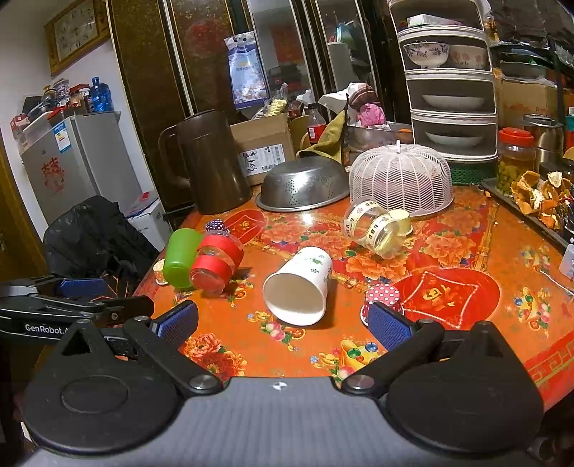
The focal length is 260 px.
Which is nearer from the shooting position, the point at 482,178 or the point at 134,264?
the point at 482,178

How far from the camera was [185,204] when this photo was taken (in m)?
1.375

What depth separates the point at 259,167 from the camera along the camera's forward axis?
2.595 ft

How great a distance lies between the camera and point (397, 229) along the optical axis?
354mm

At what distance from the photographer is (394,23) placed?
18.27 inches

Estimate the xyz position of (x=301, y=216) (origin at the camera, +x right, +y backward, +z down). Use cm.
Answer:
(4.1, -55.9, -4.8)

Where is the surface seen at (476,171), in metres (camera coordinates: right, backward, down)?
(0.453, -0.486, -0.157)

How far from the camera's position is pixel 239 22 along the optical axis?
37.05 inches

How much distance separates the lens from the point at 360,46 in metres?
1.015

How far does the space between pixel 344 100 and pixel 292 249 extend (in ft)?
1.729

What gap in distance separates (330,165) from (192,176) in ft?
1.154

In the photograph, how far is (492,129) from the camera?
437 millimetres

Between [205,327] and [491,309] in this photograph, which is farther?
[205,327]

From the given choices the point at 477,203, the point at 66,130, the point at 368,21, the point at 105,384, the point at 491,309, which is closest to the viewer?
the point at 105,384

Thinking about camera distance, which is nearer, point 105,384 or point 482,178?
point 105,384

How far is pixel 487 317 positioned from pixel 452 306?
47 millimetres

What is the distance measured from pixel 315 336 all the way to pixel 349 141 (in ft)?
2.072

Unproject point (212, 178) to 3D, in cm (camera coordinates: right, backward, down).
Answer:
(-17.5, -65.5, -15.3)

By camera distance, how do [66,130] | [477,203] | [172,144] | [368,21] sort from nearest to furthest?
[477,203]
[172,144]
[368,21]
[66,130]

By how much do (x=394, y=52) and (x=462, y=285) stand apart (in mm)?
1259

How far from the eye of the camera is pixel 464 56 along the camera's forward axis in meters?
0.385

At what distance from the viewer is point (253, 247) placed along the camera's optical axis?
490 millimetres

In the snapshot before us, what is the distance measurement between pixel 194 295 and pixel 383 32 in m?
1.372
